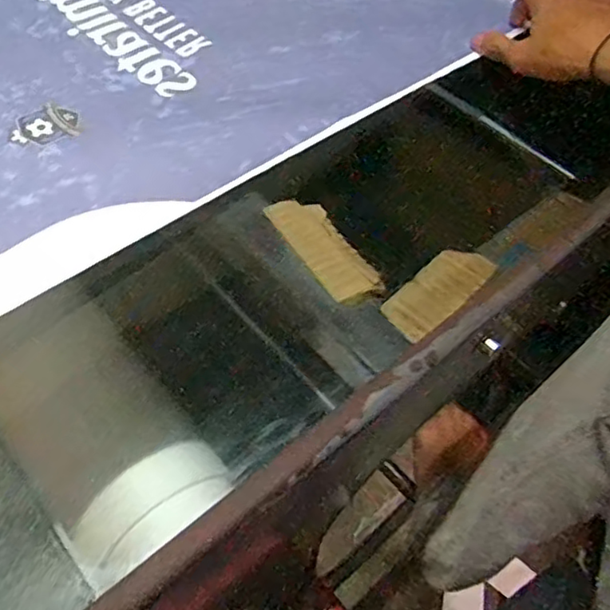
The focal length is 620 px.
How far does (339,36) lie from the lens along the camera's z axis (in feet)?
1.912

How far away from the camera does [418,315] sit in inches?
15.52

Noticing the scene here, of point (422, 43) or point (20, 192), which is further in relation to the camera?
point (422, 43)

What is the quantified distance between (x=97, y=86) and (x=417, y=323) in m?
0.332

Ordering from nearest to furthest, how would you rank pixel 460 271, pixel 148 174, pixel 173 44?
1. pixel 460 271
2. pixel 148 174
3. pixel 173 44

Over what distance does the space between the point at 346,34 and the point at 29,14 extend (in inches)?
11.67

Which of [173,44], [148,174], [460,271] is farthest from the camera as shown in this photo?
[173,44]

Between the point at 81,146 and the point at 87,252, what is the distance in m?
0.099

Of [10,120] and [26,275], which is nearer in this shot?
[26,275]

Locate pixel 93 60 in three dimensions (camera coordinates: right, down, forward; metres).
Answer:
(-0.181, -0.210, 0.531)

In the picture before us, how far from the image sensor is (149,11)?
0.572 m

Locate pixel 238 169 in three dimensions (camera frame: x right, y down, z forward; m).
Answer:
(-0.050, -0.102, 0.466)

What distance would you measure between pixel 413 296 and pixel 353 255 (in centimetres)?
5.1

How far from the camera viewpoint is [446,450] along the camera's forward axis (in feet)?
2.277

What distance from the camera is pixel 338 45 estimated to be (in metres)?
0.574

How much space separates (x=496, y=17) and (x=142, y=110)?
35.5cm

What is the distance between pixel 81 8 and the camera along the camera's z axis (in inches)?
22.63

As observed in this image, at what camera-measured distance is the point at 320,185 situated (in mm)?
566

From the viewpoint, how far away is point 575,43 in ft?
1.540

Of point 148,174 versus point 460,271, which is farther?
point 148,174

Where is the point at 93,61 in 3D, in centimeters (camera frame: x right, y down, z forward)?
(-18.1, -20.8, 53.0)

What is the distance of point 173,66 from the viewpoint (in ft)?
1.724

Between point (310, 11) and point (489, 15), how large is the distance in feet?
0.581
